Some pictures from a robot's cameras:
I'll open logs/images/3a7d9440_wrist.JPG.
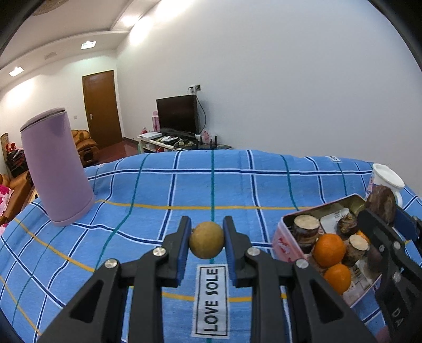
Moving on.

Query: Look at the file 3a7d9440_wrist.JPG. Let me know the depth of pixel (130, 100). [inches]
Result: It's roughly 115.2 in from the lens.
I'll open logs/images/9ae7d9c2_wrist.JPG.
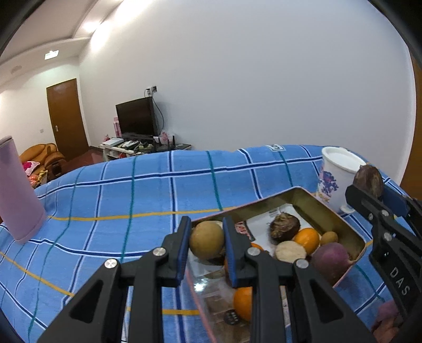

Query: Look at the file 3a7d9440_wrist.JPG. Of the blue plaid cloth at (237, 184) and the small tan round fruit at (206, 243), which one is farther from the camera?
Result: Farther: the blue plaid cloth
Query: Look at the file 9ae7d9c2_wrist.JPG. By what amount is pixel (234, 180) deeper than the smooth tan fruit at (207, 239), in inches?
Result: 7.8 in, approximately.
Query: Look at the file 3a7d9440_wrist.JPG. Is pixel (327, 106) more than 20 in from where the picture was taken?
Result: Yes.
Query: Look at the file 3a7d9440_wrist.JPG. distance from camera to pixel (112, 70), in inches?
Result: Roughly 116.7 in.
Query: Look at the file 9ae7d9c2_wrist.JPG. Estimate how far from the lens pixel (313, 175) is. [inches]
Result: Roughly 11.7 in from the viewpoint.
